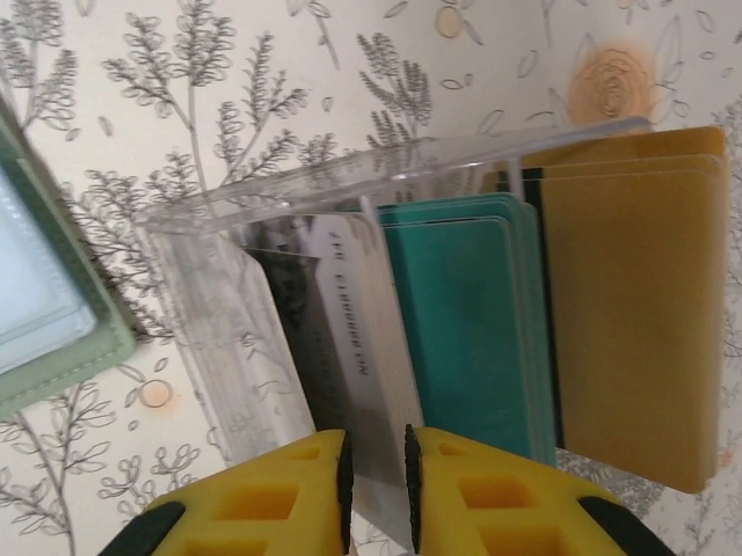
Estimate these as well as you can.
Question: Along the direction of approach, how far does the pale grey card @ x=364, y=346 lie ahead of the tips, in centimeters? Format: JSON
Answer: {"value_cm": 1.4}

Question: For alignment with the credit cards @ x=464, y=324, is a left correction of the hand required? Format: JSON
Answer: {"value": false}

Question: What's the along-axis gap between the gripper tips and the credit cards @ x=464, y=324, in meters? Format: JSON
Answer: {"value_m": 0.023}

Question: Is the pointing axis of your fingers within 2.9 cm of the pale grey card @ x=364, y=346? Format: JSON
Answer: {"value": true}

